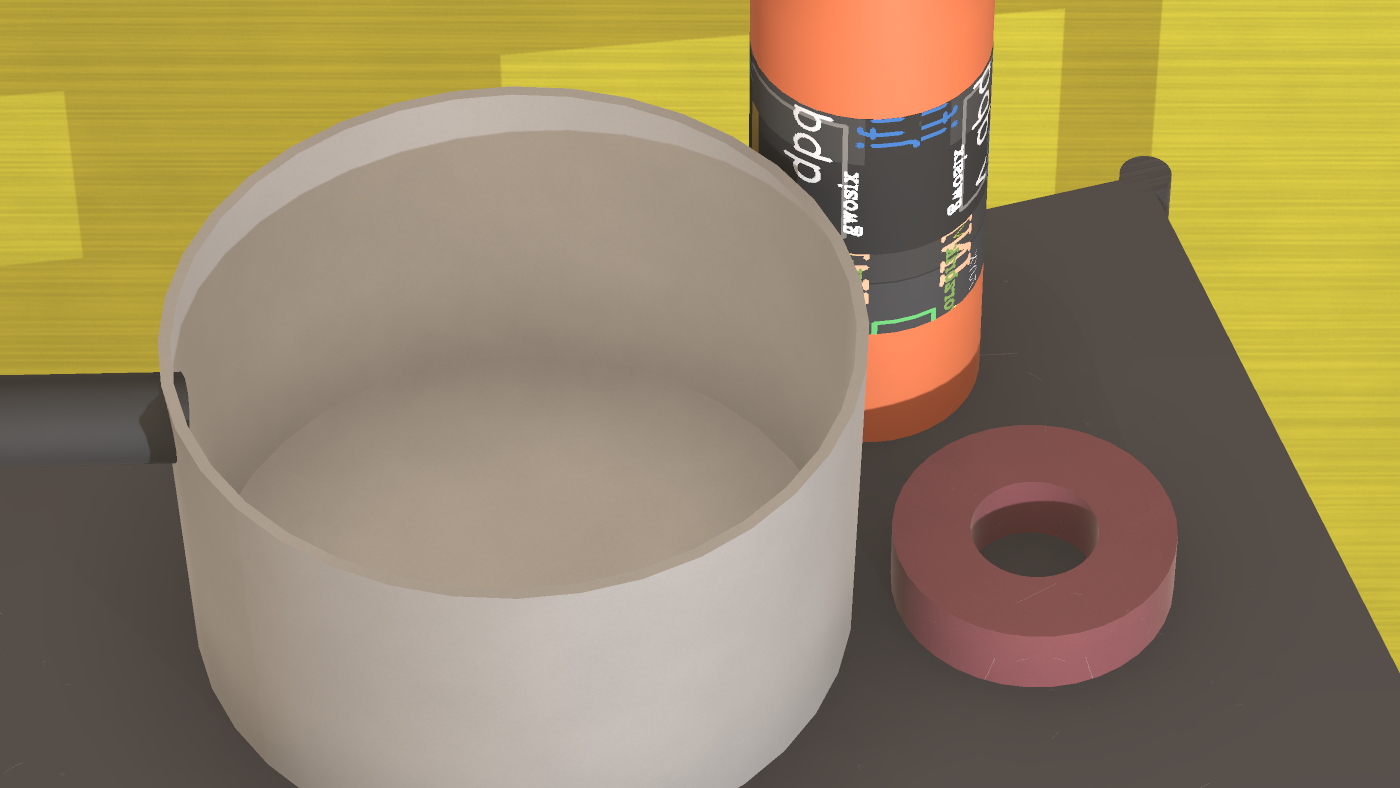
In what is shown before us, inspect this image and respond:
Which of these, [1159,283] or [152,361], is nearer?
[1159,283]

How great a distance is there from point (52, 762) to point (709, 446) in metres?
0.190

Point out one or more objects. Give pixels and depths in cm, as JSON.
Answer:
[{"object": "pot", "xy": [503, 437], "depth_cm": 149.3}]

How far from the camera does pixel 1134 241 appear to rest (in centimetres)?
154.6

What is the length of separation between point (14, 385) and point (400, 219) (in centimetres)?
13.7

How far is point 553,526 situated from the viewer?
1471 millimetres

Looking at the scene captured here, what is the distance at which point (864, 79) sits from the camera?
1.403 meters

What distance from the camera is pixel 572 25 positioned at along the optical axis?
6.196ft

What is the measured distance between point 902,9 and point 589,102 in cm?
9.6

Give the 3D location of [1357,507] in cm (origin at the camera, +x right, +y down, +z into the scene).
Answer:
(23.2, 4.0, 205.9)

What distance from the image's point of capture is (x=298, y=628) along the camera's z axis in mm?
1368

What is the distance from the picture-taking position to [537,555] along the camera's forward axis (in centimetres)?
146.5

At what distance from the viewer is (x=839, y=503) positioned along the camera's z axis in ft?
4.555

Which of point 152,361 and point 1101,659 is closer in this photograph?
point 1101,659

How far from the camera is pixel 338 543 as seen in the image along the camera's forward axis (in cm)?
146.8

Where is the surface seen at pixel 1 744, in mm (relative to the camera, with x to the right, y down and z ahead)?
(-171, 86, 1428)

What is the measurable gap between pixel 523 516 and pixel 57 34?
47.2 cm
